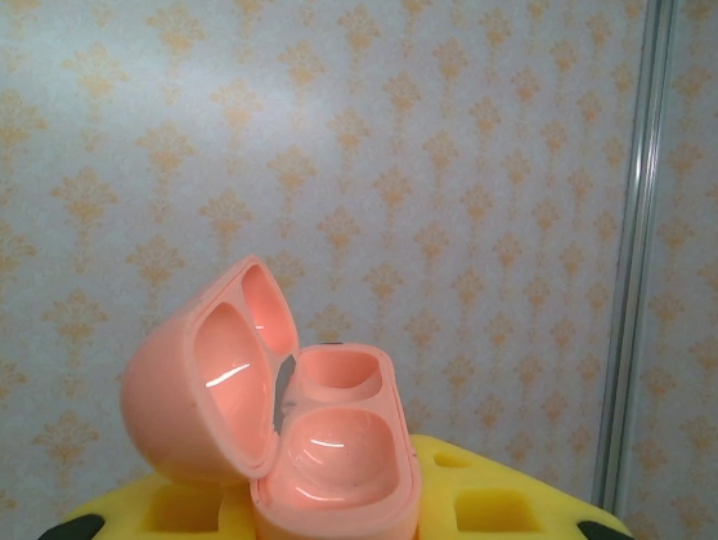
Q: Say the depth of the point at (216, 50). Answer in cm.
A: approximately 54.4 centimeters
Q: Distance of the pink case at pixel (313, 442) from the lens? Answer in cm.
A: approximately 7.5 centimeters
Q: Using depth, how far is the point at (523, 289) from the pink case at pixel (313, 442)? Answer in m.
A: approximately 0.762 meters
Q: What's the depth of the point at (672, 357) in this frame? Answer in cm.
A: approximately 83.2 centimeters
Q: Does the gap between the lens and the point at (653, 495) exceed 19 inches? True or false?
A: true
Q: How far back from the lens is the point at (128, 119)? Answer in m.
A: approximately 0.504 meters
